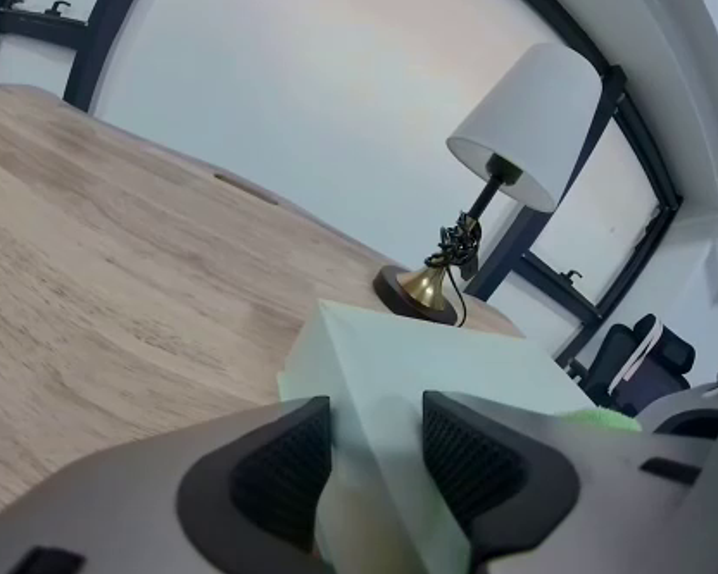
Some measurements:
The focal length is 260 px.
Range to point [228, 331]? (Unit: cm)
16.5 centimeters
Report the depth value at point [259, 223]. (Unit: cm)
33.0 centimeters
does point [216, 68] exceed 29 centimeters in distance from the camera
yes
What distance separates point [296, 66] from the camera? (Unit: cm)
59.9 centimeters
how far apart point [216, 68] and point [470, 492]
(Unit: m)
0.992 meters
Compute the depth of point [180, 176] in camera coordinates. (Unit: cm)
31.5 centimeters
